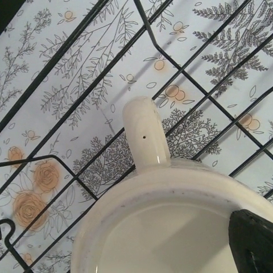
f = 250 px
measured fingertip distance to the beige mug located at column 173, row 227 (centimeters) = 3
